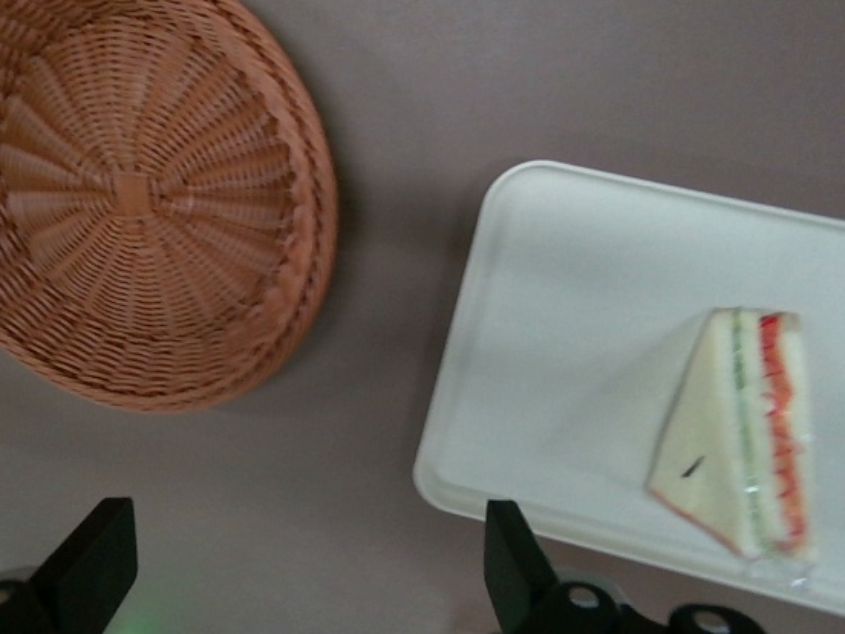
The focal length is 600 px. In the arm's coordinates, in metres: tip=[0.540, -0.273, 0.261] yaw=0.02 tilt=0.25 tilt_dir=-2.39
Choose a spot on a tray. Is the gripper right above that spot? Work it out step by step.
Tray: pixel (585, 339)
Spot straight below the gripper: (409, 270)
Error right in the image ≈ 0.119 m
Error up in the image ≈ -0.043 m
Image right, in the arm's axes = (cos(yaw), sin(yaw)) = (cos(0.02), sin(0.02)) = (1.000, 0.020)
Image up, in the arm's axes = (-sin(yaw), cos(yaw)) = (-0.020, 1.000)
Move = error right × image right + error up × image up = 0.119 × (1.000, 0.020) + (-0.043) × (-0.020, 1.000) = (0.120, -0.041) m
Goal = tip + move = (0.540, -0.273) + (0.120, -0.041) = (0.660, -0.314) m
Length of the move = √(0.120² + (-0.041)²) = 0.127 m
Lined up (within 0.02 m)? 0.127 ≥ 0.02, so no
